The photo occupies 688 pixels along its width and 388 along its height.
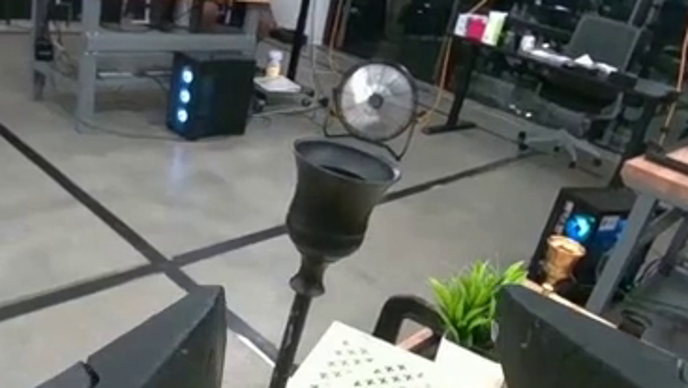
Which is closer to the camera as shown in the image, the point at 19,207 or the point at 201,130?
the point at 19,207

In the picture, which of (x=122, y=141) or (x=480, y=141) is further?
(x=480, y=141)

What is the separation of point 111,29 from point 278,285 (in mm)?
1958

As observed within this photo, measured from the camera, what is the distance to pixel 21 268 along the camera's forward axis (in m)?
2.14

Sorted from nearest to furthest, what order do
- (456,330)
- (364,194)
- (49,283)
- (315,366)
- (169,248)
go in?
(364,194) → (315,366) → (456,330) → (49,283) → (169,248)

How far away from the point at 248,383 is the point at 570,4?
4153mm

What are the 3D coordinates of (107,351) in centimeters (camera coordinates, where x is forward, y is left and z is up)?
(7.4, 3.0, -2.0)

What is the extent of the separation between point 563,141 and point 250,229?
3.18 m

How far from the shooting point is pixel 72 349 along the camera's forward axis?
1831 mm

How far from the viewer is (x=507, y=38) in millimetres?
4578

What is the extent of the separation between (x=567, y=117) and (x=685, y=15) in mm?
1062

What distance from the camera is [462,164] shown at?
179.88 inches

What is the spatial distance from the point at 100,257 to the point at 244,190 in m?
1.04

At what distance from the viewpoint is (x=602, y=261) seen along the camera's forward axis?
2662 mm

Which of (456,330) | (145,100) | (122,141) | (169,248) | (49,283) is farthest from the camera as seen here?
(145,100)

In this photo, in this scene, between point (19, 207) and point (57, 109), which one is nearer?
point (19, 207)

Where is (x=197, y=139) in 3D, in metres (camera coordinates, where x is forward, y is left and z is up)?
(3.723, 0.909, 0.334)

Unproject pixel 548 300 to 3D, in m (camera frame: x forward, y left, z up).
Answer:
(0.098, -0.033, -0.017)

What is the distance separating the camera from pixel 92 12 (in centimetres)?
329.4

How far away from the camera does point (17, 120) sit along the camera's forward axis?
3.37m

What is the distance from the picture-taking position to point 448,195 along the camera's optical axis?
12.697 feet

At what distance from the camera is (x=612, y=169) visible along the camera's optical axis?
4.92 m

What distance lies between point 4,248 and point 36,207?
0.37 meters
